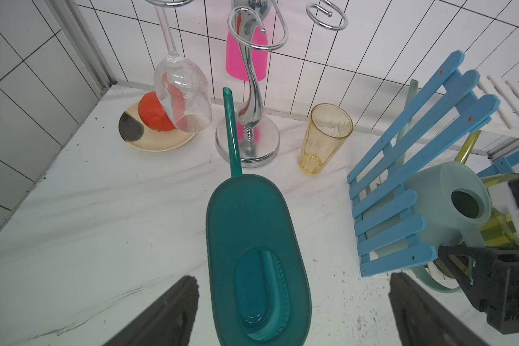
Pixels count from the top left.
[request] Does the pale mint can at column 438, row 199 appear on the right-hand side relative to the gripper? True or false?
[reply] true
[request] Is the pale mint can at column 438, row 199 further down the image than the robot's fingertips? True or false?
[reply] false
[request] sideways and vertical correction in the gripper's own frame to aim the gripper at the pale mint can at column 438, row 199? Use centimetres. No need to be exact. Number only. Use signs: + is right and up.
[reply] (21, -7)
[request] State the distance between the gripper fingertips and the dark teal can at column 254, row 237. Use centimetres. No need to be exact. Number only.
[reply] 11
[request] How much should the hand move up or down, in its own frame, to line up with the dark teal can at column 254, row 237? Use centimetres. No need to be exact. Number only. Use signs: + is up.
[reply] -6
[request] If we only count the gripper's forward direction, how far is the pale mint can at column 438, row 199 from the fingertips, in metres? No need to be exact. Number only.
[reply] 0.16
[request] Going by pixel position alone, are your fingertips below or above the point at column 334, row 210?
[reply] below
